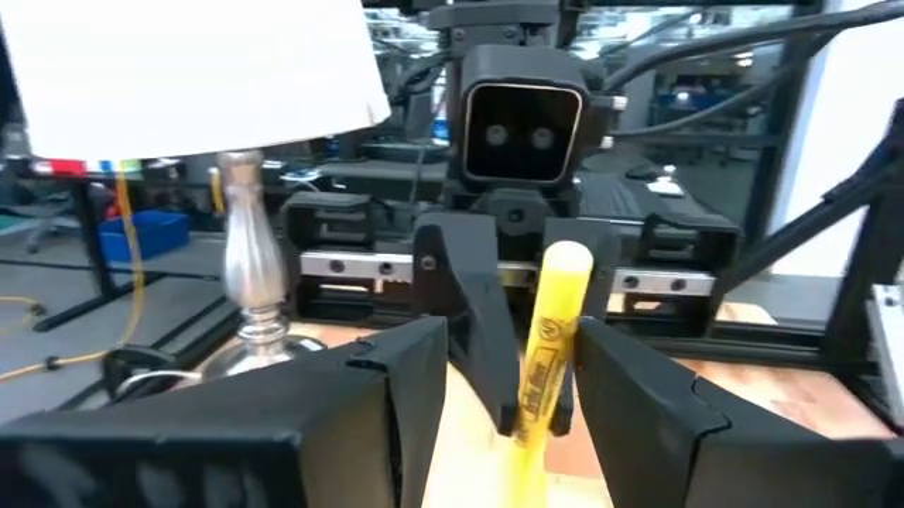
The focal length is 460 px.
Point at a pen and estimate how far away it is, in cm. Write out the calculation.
Position in the image: (544, 339)
Endpoints: (520, 370), (563, 379)
Apparent span = √((563 - 520)² + (379 - 370)²) = 44 px
Actual span ≈ 1.0 cm
Distance from the camera = focal length × actual span / apparent span = 460 × 1.0 / 44 = 10.5 cm
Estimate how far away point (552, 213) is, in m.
0.200
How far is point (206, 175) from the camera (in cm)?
203.8
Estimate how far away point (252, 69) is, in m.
0.285
